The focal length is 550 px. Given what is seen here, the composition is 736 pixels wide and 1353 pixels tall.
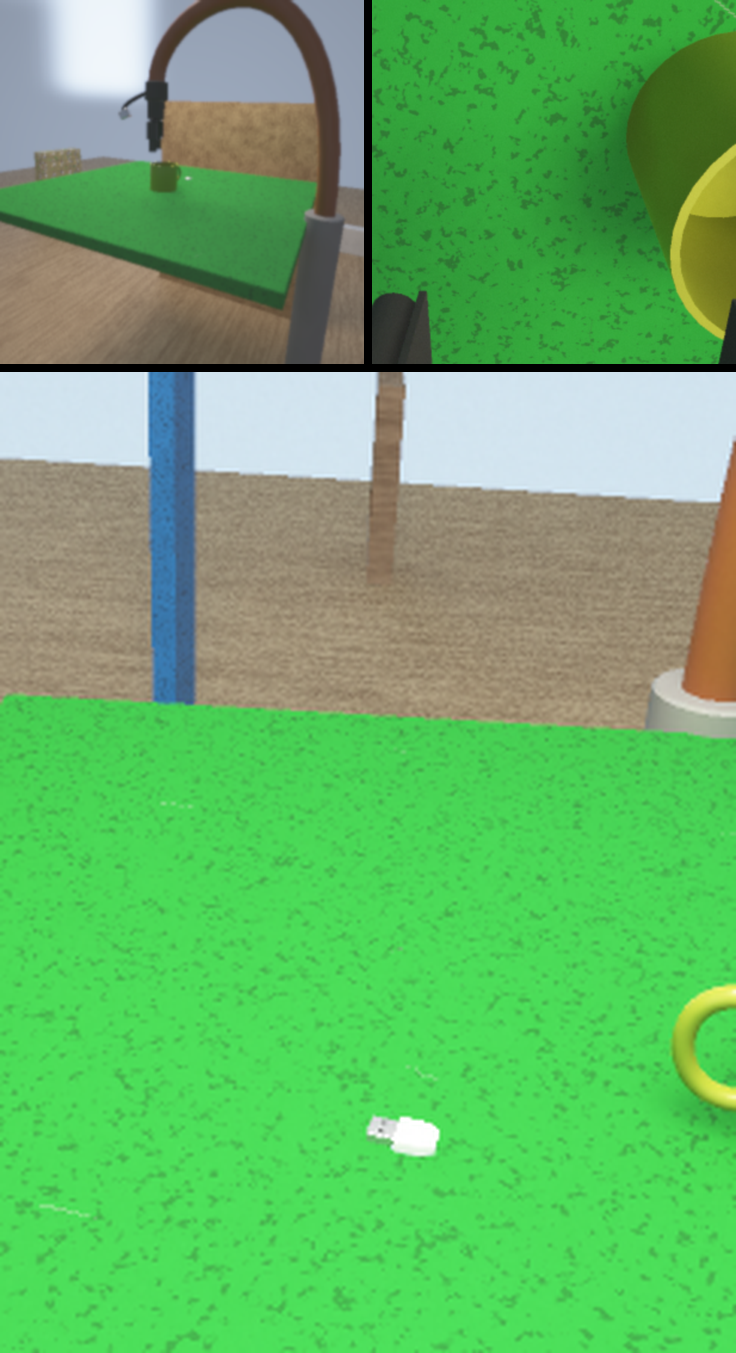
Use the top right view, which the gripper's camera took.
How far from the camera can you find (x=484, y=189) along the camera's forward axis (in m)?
0.262

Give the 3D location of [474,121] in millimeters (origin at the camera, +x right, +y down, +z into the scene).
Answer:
(-36, -27, 245)

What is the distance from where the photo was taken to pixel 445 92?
238 millimetres

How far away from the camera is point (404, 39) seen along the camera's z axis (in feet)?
0.743

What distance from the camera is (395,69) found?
0.233 metres

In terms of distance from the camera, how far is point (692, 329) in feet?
1.010

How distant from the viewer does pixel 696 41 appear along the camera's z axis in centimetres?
23.2

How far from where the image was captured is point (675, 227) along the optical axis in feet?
0.561

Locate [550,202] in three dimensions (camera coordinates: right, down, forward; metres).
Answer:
(-0.002, 0.010, 0.267)

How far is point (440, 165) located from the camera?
0.837ft

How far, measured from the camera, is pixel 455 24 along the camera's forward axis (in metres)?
0.224
